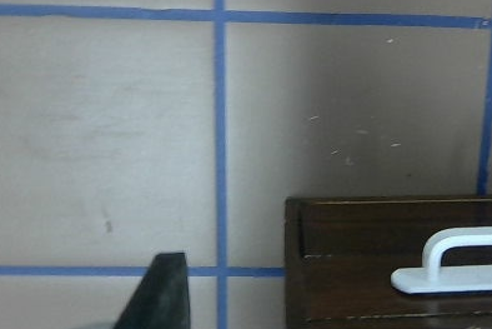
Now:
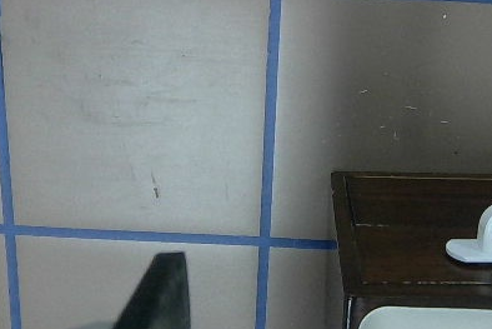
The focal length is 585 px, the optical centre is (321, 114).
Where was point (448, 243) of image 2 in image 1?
[395, 273]
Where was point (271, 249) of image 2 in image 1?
[229, 279]
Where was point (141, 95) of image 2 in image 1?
[88, 130]
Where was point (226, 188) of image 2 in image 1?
[179, 219]
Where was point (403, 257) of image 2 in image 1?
[350, 289]
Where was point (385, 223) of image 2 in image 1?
[334, 253]
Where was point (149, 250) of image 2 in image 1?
[104, 285]
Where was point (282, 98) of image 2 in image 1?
[232, 127]
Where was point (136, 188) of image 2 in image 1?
[87, 223]
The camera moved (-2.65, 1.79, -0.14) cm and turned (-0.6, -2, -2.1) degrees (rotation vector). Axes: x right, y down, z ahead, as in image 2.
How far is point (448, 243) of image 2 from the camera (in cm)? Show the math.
Match in image 1: (395, 273)
Lens distortion: small
With the camera's turn undone = (395, 273) rotated by (0.6, 2, 2.1) degrees = (410, 270)
Shift in x = 410 - 448 = -38 px
Pixels from centre = 410 - 321 = 89 px
Depth = (focal length × move right - pixels from centre × move ahead) / shift = (585 × (-2.65) - 89 × (-0.14)) / (-38) = (-1550.25 - (-12.46)) / (-38) = -1537.79 / (-38) = 40.5 cm
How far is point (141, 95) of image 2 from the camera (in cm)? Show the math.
Match in image 1: (88, 130)
Lens distortion: small
With the camera's turn undone = (88, 130) rotated by (0.6, 2, 2.1) degrees = (111, 116)
Shift in x = 111 - 141 = -30 px
Pixels from centre = 111 - 321 = -210 px
Depth = (focal length × move right - pixels from centre × move ahead) / shift = (585 × (-2.65) - (-210) × (-0.14)) / (-30) = (-1550.25 - 29.4) / (-30) = -1579.65 / (-30) = 52.7 cm
